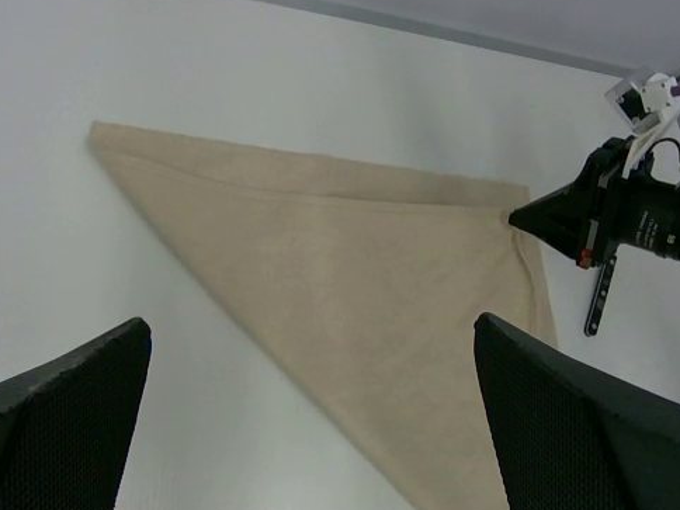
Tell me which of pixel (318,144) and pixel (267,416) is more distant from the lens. Pixel (318,144).
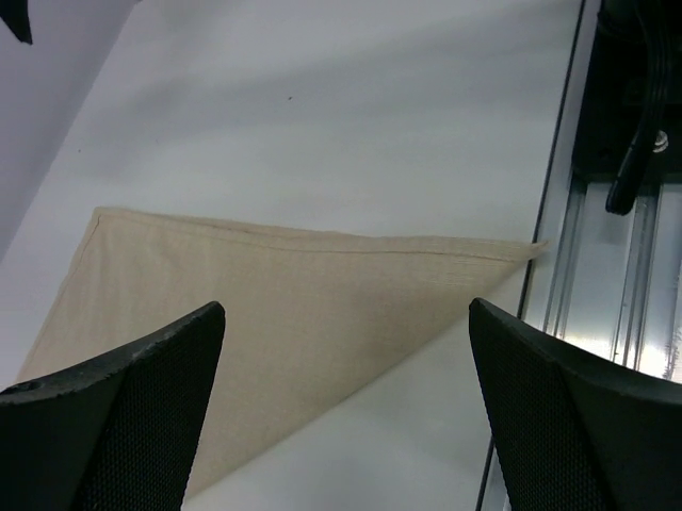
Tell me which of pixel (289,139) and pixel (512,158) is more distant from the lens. Pixel (289,139).
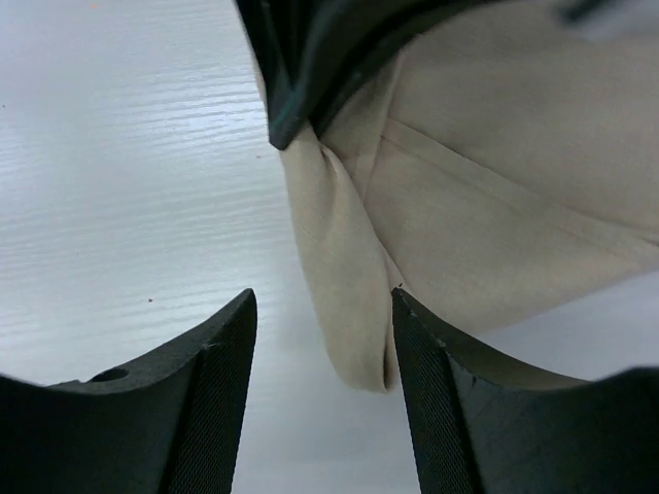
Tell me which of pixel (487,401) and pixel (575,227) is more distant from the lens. Pixel (575,227).
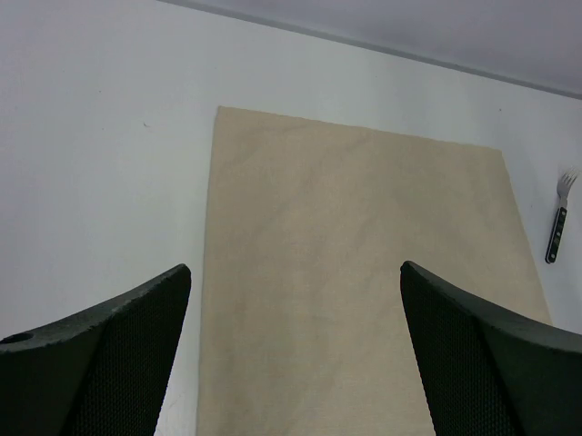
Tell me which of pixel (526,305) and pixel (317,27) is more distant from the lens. Pixel (317,27).
